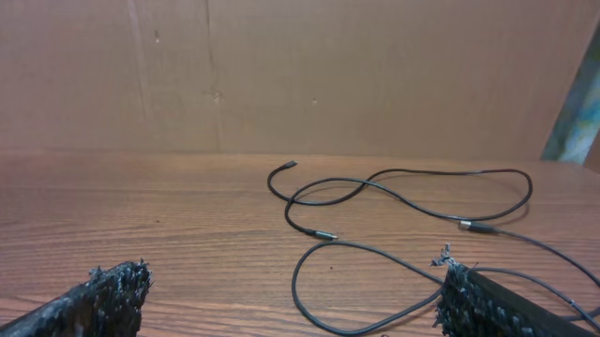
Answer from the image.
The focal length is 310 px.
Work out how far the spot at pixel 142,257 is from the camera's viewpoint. Somewhere near 358mm.
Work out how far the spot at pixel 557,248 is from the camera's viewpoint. Somewhere near 379mm.
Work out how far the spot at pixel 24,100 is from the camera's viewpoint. Somewhere near 613mm.
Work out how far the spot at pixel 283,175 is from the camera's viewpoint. Somewhere near 553mm.
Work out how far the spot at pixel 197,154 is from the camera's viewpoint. Somewhere near 635mm.
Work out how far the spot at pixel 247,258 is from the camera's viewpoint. Somewhere near 359mm.
